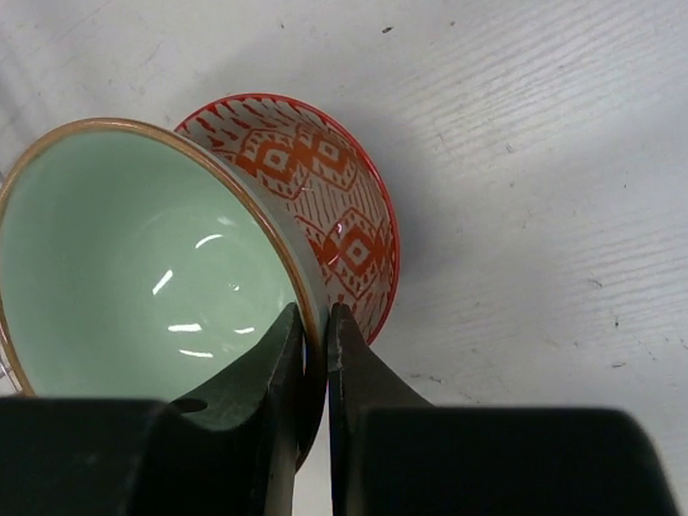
(1) How far is the spot at pixel (137, 92) from me, looking through this camera? Use a full sentence.
Solution: The distance from the camera to the spot at pixel (137, 92) comes out to 27.1 centimetres.
(2) In terms of distance from the camera, does the spot at pixel (445, 251) exceed the spot at pixel (584, 32)? Write 1 for yes and 0 for no.
Solution: 1
(3) Guess how far the spot at pixel (158, 366) is from the lens. Use a full sentence.
Solution: The spot at pixel (158, 366) appears at a camera distance of 18.1 centimetres.
(4) Tell me: the spot at pixel (495, 323) or the spot at pixel (593, 38), which is nearer the camera? Use a full sentence.
Solution: Looking at the spot at pixel (495, 323) and the spot at pixel (593, 38), what sits nearer the lens is the spot at pixel (593, 38).
(5) How far does the camera sit from the spot at pixel (511, 86)? Use a full sentence.
Solution: The photo places the spot at pixel (511, 86) at a depth of 20.2 centimetres.
